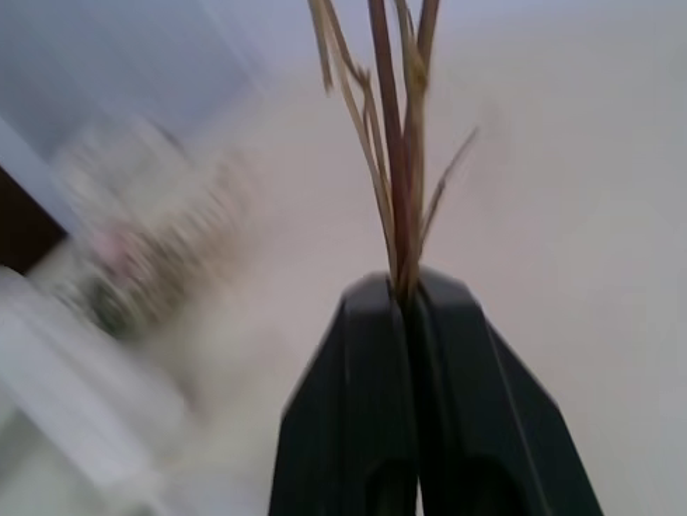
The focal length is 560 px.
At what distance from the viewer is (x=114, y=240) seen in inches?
19.32

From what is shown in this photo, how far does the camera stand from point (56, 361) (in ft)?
1.038

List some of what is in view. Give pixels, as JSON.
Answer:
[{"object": "stems", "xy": [390, 100]}]

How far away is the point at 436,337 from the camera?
0.072 metres

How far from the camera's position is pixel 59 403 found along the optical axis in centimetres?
32.1

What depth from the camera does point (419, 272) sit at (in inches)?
3.42

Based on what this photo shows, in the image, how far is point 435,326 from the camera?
74 millimetres

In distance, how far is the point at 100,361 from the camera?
1.084 feet

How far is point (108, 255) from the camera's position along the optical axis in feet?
1.580
